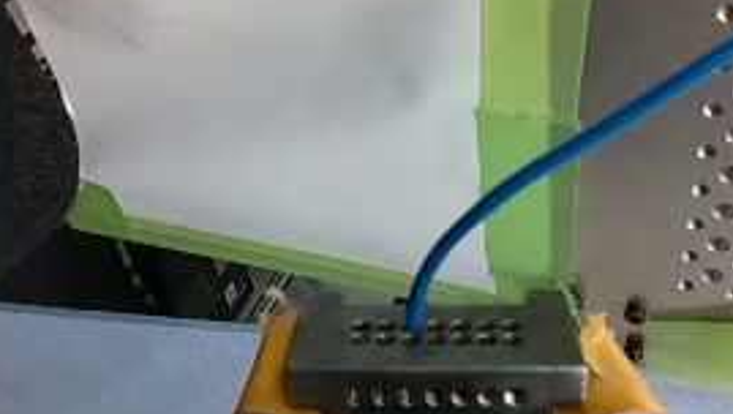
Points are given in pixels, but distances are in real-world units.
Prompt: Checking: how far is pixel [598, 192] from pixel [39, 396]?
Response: 39.6 cm

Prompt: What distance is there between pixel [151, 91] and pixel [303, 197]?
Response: 9.5 cm

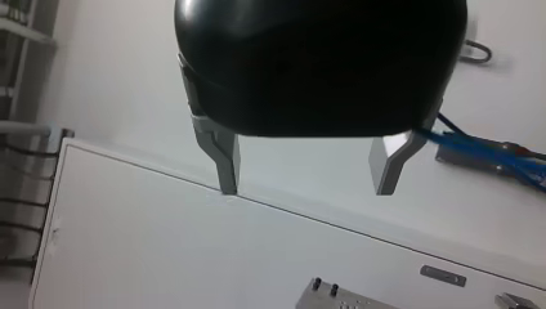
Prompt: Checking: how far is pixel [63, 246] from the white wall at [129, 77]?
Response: 69.8 cm

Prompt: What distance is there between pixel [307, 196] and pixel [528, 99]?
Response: 78.2 cm

